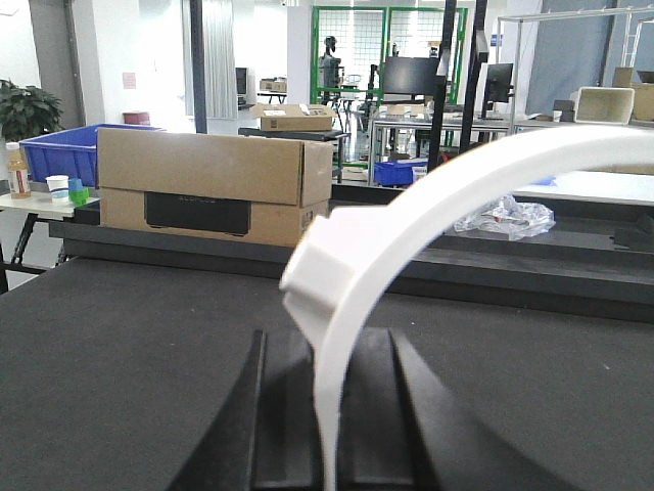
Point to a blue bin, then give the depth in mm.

x=61, y=148, 1704 millimetres

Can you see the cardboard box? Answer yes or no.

yes

